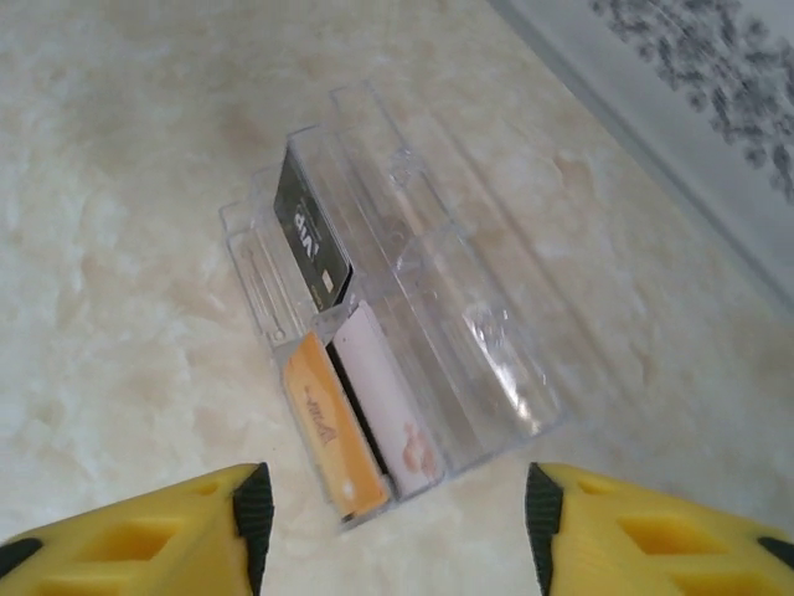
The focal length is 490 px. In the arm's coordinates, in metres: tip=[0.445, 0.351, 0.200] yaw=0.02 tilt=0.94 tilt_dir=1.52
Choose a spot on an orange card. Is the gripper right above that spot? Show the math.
Orange card: at (330, 431)
Going straight down, the gripper lands at: (365, 535)
Offset right in the picture: about -0.020 m
Offset up in the picture: about 0.045 m
Picture right, in the arm's axes = (cos(yaw), sin(yaw)) = (cos(0.02), sin(0.02)) = (1.000, 0.020)
Picture up, in the arm's axes = (-sin(yaw), cos(yaw)) = (-0.020, 1.000)
Move = offset right * picture right + offset up * picture up = -0.020 * (1.000, 0.020) + 0.045 * (-0.020, 1.000) = (-0.021, 0.045) m
Goal = tip + move = (0.445, 0.351) + (-0.021, 0.045) = (0.424, 0.396) m
Length of the move = sqrt((-0.021)^2 + 0.045^2) = 0.050 m
Lined up (within 0.02 m)? 0.050 >= 0.02, so no
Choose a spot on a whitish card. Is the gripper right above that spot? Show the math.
Whitish card: at (387, 404)
Going straight down, the gripper lands at: (365, 535)
Offset right in the picture: about 0.006 m
Offset up in the picture: about 0.051 m
Picture right, in the arm's axes = (cos(yaw), sin(yaw)) = (cos(0.02), sin(0.02)) = (1.000, 0.020)
Picture up, in the arm's axes = (-sin(yaw), cos(yaw)) = (-0.020, 1.000)
Move = offset right * picture right + offset up * picture up = 0.006 * (1.000, 0.020) + 0.051 * (-0.020, 1.000) = (0.005, 0.051) m
Goal = tip + move = (0.445, 0.351) + (0.005, 0.051) = (0.450, 0.402) m
Length of the move = sqrt(0.005^2 + 0.051^2) = 0.051 m
Lined up (within 0.02 m)? 0.051 >= 0.02, so no
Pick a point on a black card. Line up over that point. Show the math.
Black card: at (310, 242)
Going straight down, the gripper lands at: (365, 535)
Offset right in the picture: about -0.036 m
Offset up in the picture: about 0.141 m
Picture right, in the arm's axes = (cos(yaw), sin(yaw)) = (cos(0.02), sin(0.02)) = (1.000, 0.020)
Picture up, in the arm's axes = (-sin(yaw), cos(yaw)) = (-0.020, 1.000)
Move = offset right * picture right + offset up * picture up = -0.036 * (1.000, 0.020) + 0.141 * (-0.020, 1.000) = (-0.039, 0.140) m
Goal = tip + move = (0.445, 0.351) + (-0.039, 0.140) = (0.406, 0.491) m
Length of the move = sqrt((-0.039)^2 + 0.140^2) = 0.145 m
Lined up already (within 0.02 m)? 0.145 >= 0.02, so no
